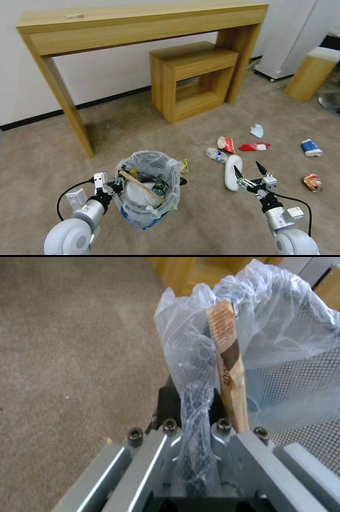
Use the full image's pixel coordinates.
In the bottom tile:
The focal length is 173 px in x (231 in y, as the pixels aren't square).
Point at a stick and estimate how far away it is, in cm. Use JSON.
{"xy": [230, 370], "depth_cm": 9.1}
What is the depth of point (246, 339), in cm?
13.4
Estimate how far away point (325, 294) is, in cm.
136.3
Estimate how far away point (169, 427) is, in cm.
9.7
